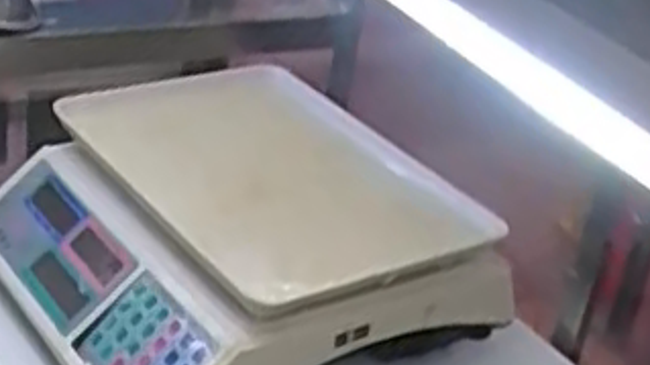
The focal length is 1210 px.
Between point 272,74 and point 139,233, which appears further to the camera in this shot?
point 272,74

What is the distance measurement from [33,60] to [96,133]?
109mm

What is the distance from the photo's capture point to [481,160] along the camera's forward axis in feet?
3.953

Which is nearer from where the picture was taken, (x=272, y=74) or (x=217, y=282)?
(x=217, y=282)

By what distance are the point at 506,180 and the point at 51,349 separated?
491mm

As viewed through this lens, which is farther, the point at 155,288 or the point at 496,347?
the point at 496,347

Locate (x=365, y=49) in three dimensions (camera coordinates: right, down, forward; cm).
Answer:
(4.2, -13.6, 123.8)

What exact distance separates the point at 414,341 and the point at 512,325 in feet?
0.325

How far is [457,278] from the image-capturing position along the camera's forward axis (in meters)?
0.873

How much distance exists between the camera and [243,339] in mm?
775

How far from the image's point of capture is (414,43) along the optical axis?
1.318 meters

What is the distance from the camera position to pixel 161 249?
886 mm

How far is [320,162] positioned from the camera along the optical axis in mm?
937

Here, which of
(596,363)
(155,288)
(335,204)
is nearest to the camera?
(155,288)

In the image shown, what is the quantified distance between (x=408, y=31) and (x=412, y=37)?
1.4 cm

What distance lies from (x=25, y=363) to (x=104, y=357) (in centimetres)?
7.7

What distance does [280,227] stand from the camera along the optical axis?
2.965 feet

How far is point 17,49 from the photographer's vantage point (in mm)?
1023

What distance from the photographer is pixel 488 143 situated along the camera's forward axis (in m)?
1.179

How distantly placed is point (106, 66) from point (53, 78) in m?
0.049

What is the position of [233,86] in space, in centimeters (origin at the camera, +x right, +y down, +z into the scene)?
(-7.6, -8.0, 100.6)

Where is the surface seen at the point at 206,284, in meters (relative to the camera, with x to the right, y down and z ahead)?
(-0.084, 0.073, 0.863)

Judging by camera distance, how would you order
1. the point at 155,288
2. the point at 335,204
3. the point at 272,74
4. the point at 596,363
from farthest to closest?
the point at 596,363, the point at 272,74, the point at 335,204, the point at 155,288
